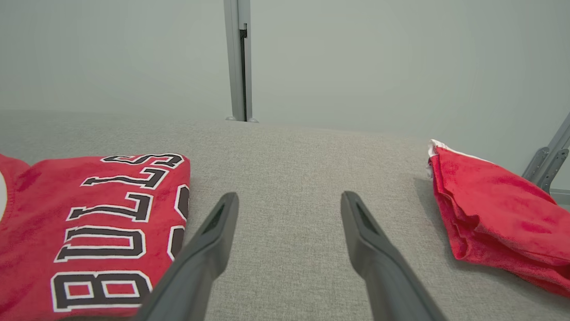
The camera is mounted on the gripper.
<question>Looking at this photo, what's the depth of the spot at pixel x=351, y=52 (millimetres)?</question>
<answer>722 mm</answer>
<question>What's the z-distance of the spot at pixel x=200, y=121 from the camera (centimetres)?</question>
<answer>46.2 cm</answer>
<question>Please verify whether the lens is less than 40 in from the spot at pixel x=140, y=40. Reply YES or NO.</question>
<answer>YES</answer>
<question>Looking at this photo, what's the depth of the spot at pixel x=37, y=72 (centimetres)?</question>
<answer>81.1 cm</answer>
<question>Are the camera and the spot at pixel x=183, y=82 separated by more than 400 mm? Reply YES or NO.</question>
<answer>YES</answer>
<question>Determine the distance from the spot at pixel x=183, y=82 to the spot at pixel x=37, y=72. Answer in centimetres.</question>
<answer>50.0 cm</answer>
